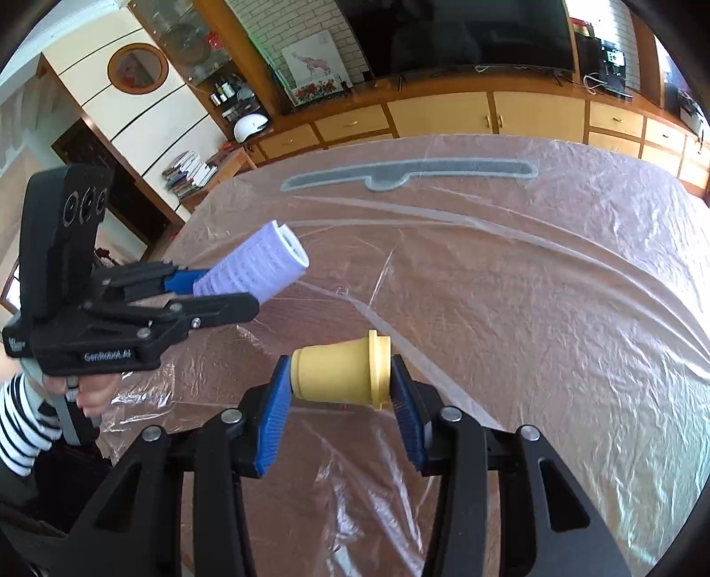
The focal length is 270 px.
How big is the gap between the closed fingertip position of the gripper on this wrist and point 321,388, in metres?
0.021

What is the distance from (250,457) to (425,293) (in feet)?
0.435

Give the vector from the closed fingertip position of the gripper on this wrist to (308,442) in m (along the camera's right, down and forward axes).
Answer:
(-0.021, 0.045, 0.011)

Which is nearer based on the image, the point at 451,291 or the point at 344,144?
the point at 451,291

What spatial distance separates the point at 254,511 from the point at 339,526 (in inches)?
2.28

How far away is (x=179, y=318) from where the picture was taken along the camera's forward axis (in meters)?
0.121

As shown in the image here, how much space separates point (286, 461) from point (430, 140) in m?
0.315

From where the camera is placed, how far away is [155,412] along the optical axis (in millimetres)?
202

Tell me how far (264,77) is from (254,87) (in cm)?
12.5

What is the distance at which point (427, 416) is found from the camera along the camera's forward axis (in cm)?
7.7

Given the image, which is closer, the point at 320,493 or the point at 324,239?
the point at 320,493

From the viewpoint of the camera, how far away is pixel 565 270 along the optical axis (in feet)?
0.418

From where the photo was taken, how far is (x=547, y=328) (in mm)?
118

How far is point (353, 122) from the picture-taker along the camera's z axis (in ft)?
4.463

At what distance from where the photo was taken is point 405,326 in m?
0.156

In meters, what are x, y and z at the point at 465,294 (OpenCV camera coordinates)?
(0.072, -0.003, 0.150)

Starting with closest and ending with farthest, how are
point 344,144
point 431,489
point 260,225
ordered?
point 431,489, point 260,225, point 344,144

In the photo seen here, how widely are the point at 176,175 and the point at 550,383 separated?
1.959 metres

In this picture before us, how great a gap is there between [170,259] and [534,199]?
1.456 feet

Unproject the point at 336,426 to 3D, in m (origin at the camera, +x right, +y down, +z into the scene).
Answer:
(-0.003, 0.070, 0.140)

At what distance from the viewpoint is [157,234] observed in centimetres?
272.8

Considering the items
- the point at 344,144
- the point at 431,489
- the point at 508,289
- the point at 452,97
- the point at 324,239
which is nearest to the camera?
the point at 431,489

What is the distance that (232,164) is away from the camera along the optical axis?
1602 mm

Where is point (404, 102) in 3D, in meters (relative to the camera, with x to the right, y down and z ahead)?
(0.335, -1.055, 1.159)

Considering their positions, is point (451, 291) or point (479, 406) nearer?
point (479, 406)

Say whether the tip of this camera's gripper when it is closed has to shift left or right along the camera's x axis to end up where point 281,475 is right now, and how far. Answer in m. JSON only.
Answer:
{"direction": "left", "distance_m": 0.037}

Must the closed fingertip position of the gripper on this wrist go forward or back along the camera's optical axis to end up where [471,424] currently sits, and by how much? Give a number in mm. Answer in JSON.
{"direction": "back", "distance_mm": 59}
